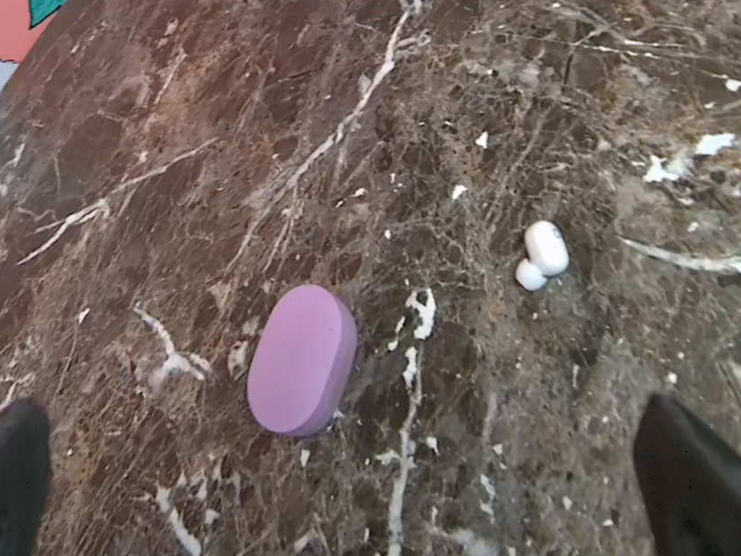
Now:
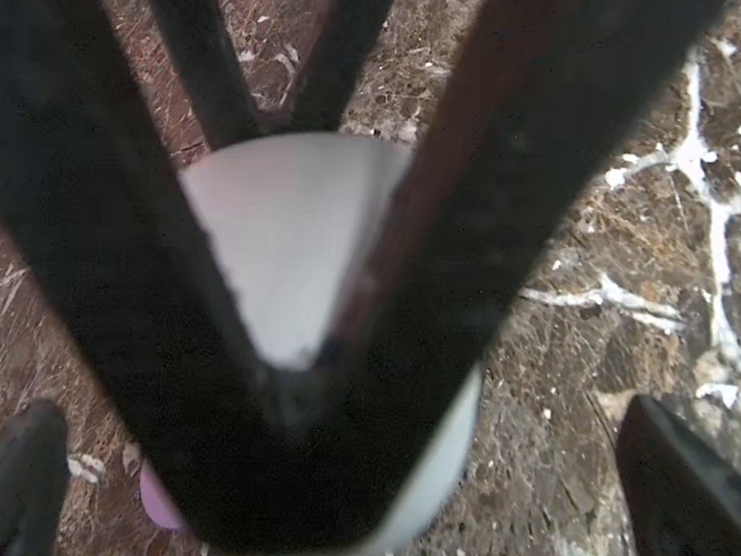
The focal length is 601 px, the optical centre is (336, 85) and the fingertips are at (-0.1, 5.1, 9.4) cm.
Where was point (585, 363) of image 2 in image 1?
[720, 331]
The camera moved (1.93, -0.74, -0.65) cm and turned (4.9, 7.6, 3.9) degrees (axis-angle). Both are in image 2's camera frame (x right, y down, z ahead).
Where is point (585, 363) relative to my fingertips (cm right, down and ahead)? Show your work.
Same point in image 1: (720, 331)
Lens distortion: small
Corrected for the turn = (720, 331) rotated by (-4.9, -7.6, -3.9) degrees = (644, 349)
Parallax in x = 644 - 585 = 59 px
Pixels from centre = 644 - 336 = 308 px
Depth = (focal length * move right - pixels from centre * move ahead) / parallax = (601 * 1.93 - 308 * (-0.65)) / 59 = (1159.93 - (-200.2)) / 59 = 1360.13 / 59 = 23.1 cm
Right of the camera ≈ 9.6 cm
Down from the camera ≈ 10.0 cm
From the fingertips = (right, down, depth) - fingertips = (9.6, 10.0, 23.1) - (-0.1, 5.1, 9.4) = (9.7, 4.9, 13.7) cm
Between the fingers? no
